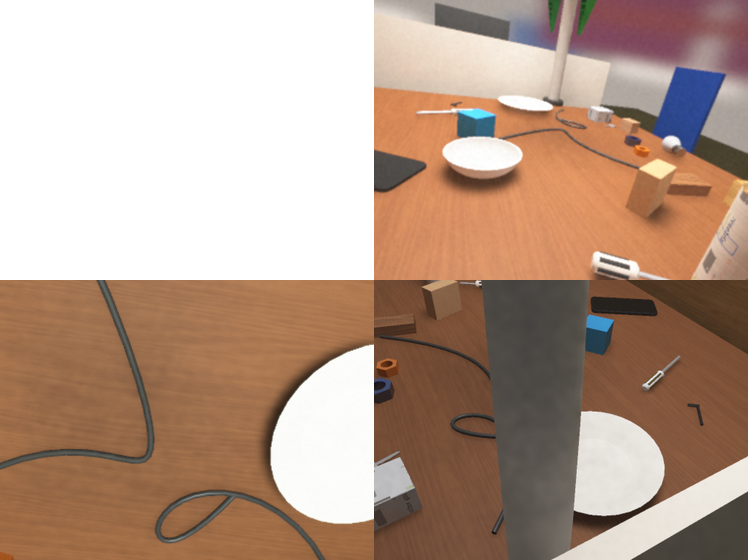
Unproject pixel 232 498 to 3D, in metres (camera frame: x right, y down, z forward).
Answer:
(0.049, 0.086, 0.357)

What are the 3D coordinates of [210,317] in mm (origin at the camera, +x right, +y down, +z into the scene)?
(19, -91, 310)

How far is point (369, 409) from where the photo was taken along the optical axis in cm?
35.5

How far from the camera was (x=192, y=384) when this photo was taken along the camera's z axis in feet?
1.060

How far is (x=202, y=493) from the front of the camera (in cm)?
35.1

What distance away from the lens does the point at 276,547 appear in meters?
0.392

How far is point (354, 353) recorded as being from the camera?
1.034 feet

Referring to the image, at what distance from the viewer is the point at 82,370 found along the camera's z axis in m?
0.303

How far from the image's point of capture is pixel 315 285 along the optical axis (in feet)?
1.043

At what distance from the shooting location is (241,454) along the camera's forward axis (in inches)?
13.84

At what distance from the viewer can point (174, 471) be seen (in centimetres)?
34.5

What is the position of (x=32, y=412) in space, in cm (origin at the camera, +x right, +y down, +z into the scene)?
(-15.2, -0.7, 30.4)
